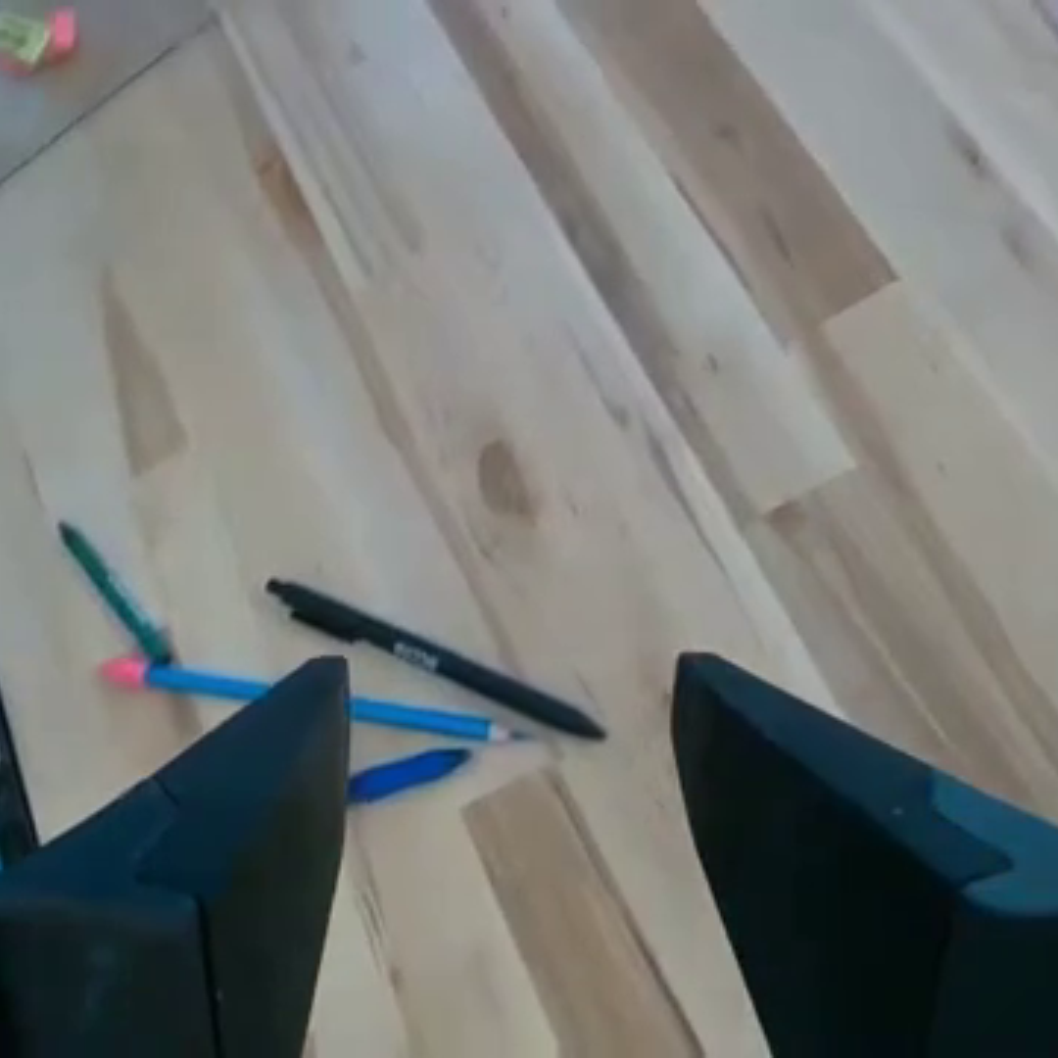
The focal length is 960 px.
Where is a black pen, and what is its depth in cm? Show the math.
Position in the image: (318, 612)
Edges: (269, 589), (603, 736)
Size in the image = √((603 - 269)² + (736 - 589)²) = 365 px
Real size ≈ 14.3 cm
Distance = focal length · real size / size in the image = 960 · 14.3 / 365 = 37.6 cm
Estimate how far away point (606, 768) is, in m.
0.327
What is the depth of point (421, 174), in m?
0.402
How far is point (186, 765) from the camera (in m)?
0.076
